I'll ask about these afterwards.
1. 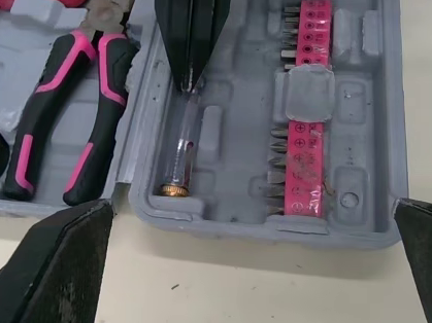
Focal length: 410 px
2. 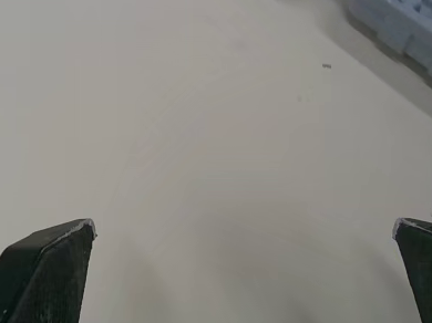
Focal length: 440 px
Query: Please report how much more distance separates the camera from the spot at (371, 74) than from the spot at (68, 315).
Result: ~10.3 cm
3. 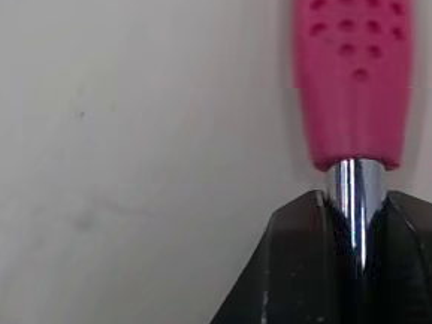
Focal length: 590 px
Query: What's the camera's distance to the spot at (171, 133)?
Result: ~11.1 cm
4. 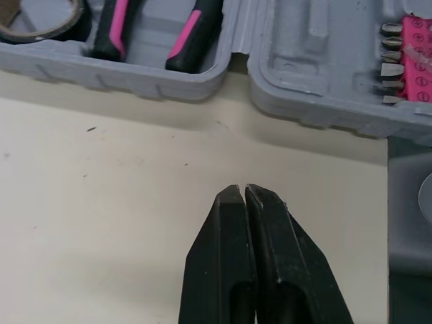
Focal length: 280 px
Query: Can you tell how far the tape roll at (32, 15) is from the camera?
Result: ~13.2 cm
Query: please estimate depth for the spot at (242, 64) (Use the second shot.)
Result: ~18.5 cm
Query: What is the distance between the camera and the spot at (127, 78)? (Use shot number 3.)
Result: ~11.5 cm
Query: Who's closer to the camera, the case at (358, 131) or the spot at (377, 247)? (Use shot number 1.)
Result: The spot at (377, 247)
